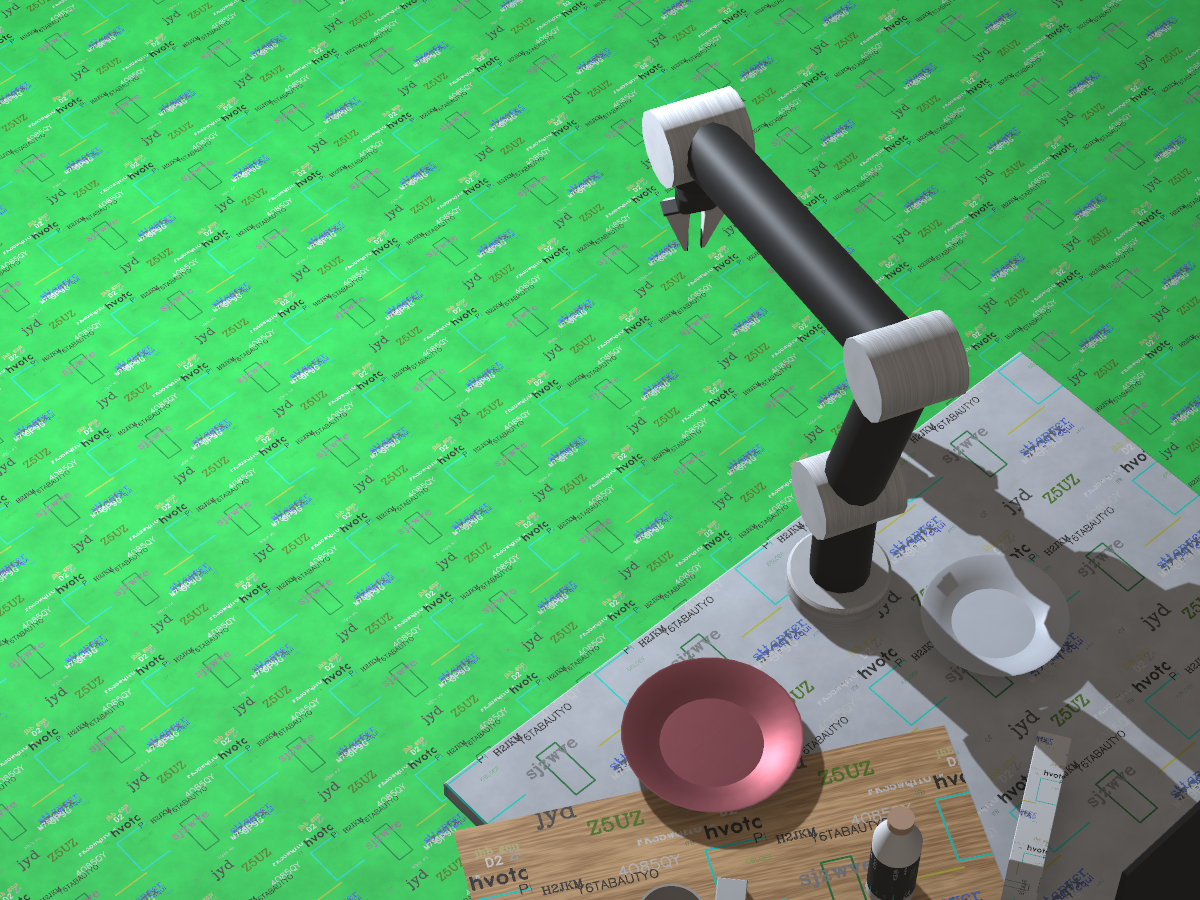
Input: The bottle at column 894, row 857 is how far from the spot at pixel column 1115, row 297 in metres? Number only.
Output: 1.95
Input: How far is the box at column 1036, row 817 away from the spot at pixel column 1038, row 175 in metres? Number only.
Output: 2.06
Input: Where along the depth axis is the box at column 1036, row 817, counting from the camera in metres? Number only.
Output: 3.92
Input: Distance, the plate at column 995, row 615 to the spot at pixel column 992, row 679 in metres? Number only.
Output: 0.09
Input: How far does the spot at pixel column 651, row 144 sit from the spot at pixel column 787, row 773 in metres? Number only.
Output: 0.76
